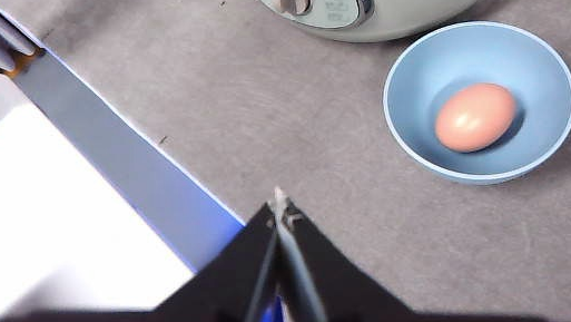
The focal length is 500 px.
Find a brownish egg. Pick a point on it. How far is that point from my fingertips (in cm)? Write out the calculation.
Where the fingertips would meet: at (280, 213), depth ≈ 13.4 cm
Brownish egg: at (475, 116), depth ≈ 35.0 cm
Ahead = object depth - fingertip depth = 35.0 - 13.4 = 21.6 cm
Right of the fingertips ≈ 13.6 cm
Down from the fingertips ≈ -2.6 cm
Total distance = sqrt(ahead^2 + right^2 + down^2) = sqrt(21.6^2 + 13.6^2 + (-2.6)^2) = 25.7 cm
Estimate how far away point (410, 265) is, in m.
0.350
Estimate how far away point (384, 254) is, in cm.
35.8
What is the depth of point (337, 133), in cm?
41.3
